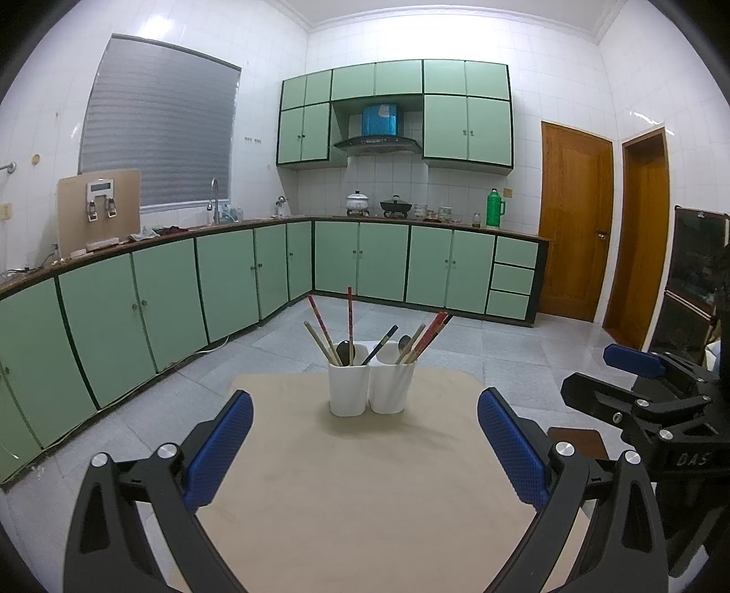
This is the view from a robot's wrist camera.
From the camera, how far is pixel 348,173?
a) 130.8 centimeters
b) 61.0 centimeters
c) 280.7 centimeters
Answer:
c
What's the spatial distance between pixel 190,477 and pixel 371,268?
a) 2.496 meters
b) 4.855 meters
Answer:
a
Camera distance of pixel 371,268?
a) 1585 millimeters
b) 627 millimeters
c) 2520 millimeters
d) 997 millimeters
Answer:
c
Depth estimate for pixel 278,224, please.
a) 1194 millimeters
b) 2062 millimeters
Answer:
b
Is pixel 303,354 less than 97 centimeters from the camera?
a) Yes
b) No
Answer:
b
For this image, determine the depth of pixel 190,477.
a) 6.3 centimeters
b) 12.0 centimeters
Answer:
a
